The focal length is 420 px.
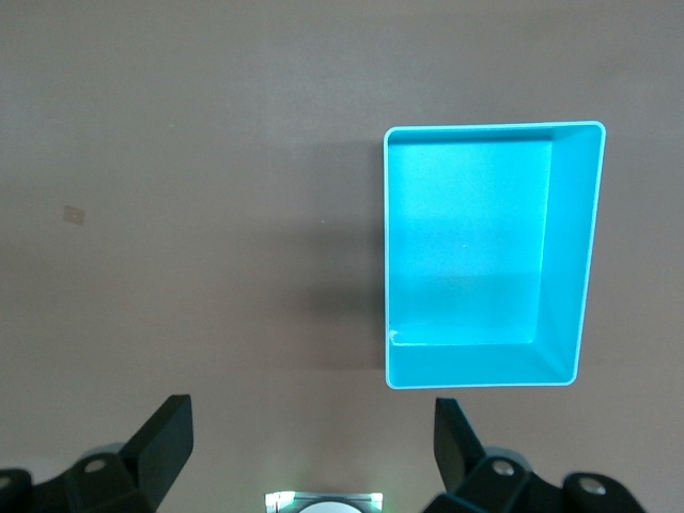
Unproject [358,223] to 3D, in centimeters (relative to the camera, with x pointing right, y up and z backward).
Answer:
(1.9, 4.8, -57.8)

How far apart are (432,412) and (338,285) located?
25.3cm

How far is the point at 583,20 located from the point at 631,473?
686mm

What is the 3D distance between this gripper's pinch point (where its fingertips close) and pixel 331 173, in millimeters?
435

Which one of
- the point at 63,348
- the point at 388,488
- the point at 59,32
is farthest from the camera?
the point at 388,488

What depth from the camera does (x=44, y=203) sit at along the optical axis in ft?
1.901

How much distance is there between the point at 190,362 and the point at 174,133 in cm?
34.0

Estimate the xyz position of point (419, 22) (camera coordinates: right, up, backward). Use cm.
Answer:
(9.4, 29.5, -51.4)

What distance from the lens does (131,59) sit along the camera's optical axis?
1.743 feet

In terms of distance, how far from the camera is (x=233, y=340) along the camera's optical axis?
625mm

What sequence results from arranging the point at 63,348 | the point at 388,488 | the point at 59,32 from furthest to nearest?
the point at 388,488, the point at 63,348, the point at 59,32

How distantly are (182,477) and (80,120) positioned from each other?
576mm

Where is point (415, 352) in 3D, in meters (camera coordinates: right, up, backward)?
(0.103, -0.138, -0.605)

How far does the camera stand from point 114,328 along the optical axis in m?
0.624

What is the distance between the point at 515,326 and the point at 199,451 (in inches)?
21.28

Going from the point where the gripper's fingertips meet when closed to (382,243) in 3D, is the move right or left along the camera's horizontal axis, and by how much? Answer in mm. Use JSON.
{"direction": "right", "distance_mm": 63}

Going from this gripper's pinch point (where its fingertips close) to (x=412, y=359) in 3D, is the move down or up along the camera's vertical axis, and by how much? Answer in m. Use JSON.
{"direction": "down", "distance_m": 0.084}

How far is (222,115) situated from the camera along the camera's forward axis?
546 millimetres

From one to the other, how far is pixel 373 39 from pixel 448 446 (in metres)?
0.516

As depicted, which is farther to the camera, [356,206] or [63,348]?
[63,348]

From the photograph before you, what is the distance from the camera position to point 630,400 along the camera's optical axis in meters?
0.634

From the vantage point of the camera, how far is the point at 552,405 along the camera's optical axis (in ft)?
2.096

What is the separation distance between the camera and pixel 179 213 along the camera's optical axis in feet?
1.900

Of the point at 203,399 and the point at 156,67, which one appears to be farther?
the point at 203,399

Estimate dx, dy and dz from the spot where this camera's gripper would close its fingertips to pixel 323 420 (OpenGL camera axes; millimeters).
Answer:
(-23, -198, -491)

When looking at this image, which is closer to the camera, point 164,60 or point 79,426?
point 164,60

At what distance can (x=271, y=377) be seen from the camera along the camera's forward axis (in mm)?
638
